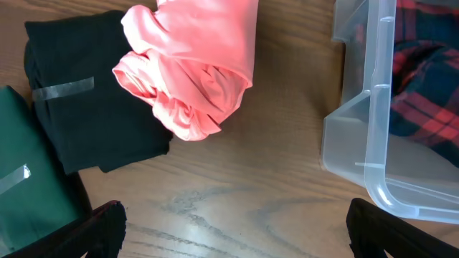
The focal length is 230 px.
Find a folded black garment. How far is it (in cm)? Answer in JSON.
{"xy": [87, 107], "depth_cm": 24.9}
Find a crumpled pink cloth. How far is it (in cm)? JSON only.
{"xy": [193, 72], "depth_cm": 24.8}
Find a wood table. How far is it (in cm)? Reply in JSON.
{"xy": [272, 187], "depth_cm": 28.6}
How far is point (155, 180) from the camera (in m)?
0.284
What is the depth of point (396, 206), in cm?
15.9
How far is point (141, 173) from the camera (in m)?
0.284
